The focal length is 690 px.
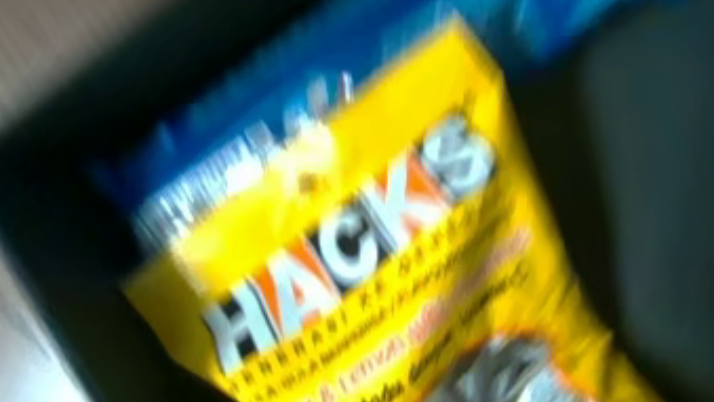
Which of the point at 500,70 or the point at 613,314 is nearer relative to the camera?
the point at 500,70

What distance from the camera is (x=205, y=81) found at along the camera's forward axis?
19.3 centimetres

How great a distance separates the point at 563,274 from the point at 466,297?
2.9 cm

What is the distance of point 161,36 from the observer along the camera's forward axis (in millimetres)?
160

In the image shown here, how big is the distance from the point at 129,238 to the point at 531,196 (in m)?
0.110

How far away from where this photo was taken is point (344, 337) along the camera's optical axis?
0.573 feet

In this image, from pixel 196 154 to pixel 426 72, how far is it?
0.214 feet

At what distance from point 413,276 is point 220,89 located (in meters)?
0.075

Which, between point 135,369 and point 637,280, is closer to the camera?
point 135,369

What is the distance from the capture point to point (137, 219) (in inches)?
7.40

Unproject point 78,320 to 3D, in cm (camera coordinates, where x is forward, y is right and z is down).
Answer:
(16.3, -6.8, 2.9)

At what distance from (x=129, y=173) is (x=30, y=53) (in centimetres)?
8.4

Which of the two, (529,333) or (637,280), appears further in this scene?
(637,280)

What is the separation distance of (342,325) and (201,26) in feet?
0.271

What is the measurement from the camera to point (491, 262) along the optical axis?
0.173m

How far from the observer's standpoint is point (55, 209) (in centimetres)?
17.8

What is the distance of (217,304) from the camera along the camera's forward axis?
0.594 feet

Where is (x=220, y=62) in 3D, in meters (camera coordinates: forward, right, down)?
(0.189, -0.038, -0.039)

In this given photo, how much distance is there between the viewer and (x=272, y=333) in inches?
7.01

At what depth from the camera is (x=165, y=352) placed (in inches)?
7.36

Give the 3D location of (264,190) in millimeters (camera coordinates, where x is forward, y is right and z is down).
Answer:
(176, -24, -3)
